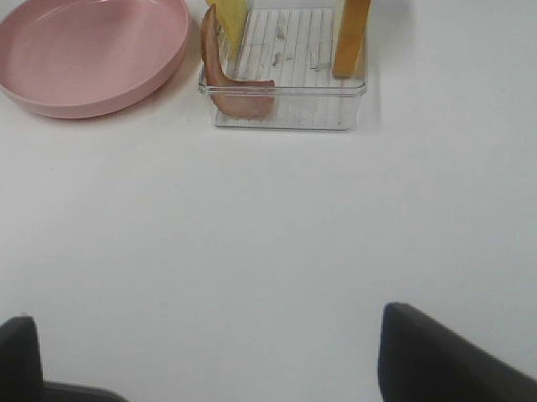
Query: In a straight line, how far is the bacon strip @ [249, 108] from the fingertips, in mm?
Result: 339
